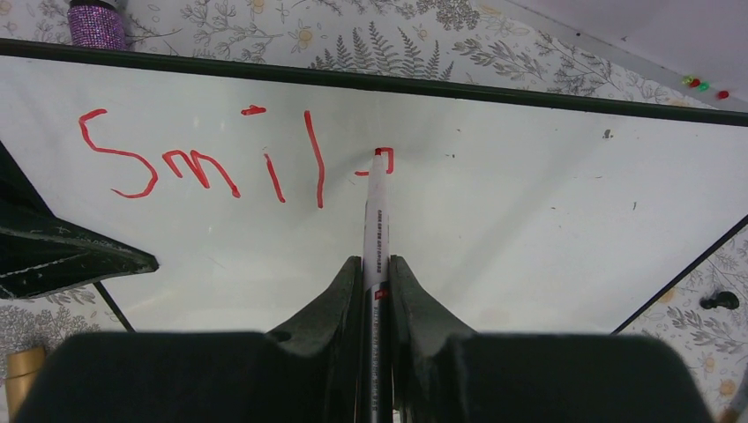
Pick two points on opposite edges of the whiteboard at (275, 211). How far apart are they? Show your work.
Real span ≈ 39.8 cm
Edge pixels: (37, 189), (701, 252)
Span in pixels = √((701 − 37)² + (252 − 189)²) = 667 px
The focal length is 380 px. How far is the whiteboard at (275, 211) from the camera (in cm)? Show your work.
Depth = focal length × real span / span in pixels = 380 × 39.8 / 667 = 22.7 cm
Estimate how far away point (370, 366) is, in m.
0.09
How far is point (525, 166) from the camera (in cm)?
19.3
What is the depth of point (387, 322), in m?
0.10
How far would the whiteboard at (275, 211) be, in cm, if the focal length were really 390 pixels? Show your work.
Depth = focal length × real span / span in pixels = 390 × 39.8 / 667 = 23.3 cm
